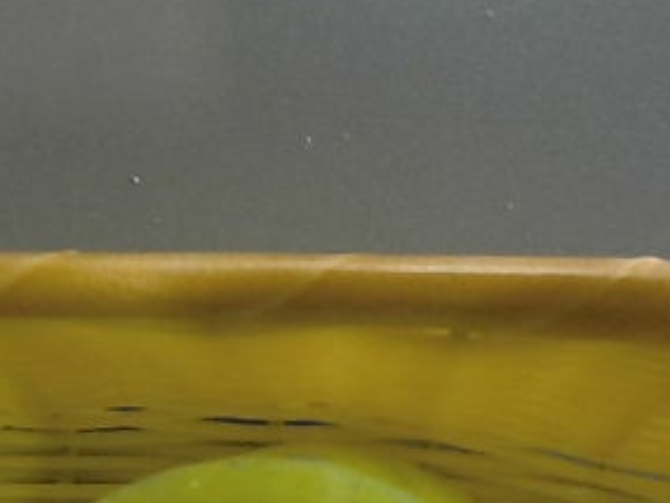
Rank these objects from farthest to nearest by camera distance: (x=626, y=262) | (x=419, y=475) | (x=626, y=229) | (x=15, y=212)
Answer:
(x=15, y=212), (x=626, y=229), (x=419, y=475), (x=626, y=262)

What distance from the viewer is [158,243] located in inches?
9.33

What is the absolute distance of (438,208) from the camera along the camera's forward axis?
0.748 ft

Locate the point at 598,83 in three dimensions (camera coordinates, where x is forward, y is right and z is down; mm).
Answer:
(225, 55, -35)

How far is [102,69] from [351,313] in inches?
4.24

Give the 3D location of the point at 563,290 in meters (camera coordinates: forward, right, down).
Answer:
(0.157, 0.033, 0.006)

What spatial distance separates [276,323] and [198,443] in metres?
0.07

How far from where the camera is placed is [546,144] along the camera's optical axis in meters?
0.23

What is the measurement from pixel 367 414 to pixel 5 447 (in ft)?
0.26

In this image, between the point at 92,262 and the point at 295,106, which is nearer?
the point at 92,262

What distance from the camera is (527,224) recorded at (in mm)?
225

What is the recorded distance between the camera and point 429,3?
23.2cm

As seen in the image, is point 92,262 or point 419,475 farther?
point 419,475

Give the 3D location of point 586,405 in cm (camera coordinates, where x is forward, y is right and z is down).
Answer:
(18.8, 4.4, 2.7)

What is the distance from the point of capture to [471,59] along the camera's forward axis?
0.23 m

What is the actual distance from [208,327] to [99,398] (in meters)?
0.05

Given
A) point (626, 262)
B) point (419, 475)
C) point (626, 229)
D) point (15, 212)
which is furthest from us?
point (15, 212)

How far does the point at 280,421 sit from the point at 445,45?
3.38 inches

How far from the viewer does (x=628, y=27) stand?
0.739ft

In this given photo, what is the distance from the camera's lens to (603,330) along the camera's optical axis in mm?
159

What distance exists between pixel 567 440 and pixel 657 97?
0.07 m

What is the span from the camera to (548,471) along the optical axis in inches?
8.21
